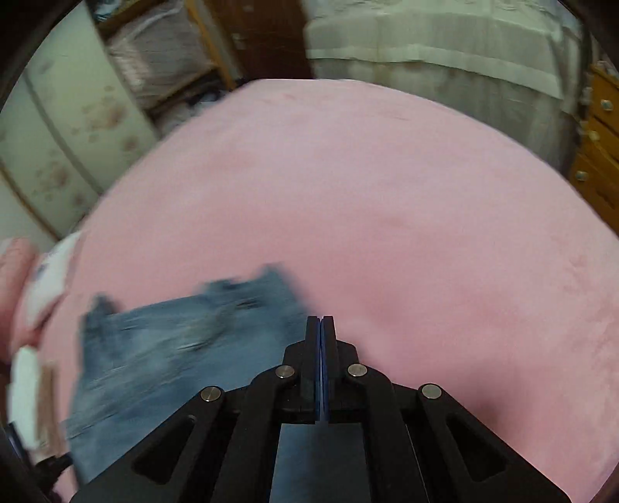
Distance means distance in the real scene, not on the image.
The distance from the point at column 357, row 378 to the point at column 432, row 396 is 3 centimeters.
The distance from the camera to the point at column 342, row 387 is 7 centimeters.
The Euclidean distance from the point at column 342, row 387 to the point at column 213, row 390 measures 4 centimeters.
